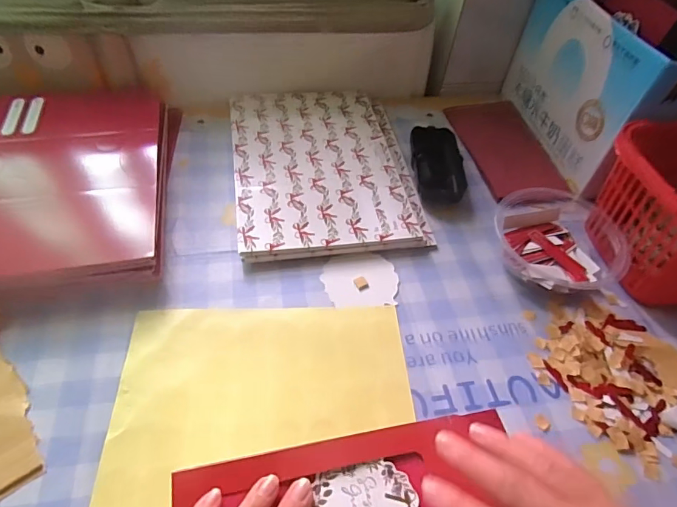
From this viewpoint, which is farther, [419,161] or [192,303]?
[419,161]

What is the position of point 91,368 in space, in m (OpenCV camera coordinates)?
(-0.191, 0.089, 0.333)

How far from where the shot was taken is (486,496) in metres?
0.239

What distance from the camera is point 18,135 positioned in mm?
447

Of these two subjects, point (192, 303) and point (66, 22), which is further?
point (66, 22)

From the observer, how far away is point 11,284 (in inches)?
13.93

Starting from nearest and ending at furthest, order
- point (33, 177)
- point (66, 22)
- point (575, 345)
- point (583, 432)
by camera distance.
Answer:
1. point (583, 432)
2. point (575, 345)
3. point (33, 177)
4. point (66, 22)

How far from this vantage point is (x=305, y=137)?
51.0cm

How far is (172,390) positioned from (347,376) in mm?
133

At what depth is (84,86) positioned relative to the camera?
0.525m

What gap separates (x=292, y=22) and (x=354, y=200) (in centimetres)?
23.7

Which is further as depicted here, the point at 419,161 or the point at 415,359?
the point at 419,161

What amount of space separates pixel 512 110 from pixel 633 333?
13.15 inches

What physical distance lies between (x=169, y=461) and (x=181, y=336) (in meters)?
0.096

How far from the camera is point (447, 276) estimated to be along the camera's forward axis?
42.1 centimetres

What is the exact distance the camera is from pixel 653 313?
412 mm

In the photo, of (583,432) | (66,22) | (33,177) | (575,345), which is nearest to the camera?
(583,432)

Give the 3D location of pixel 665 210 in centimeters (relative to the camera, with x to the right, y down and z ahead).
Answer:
(25.2, -3.3, 35.1)

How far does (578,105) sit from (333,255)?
0.310 meters

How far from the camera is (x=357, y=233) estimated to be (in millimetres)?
424

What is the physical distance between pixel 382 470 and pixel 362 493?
20 millimetres

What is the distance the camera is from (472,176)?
0.506 m

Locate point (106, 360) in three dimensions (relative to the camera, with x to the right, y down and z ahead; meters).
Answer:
(-0.182, 0.084, 0.338)
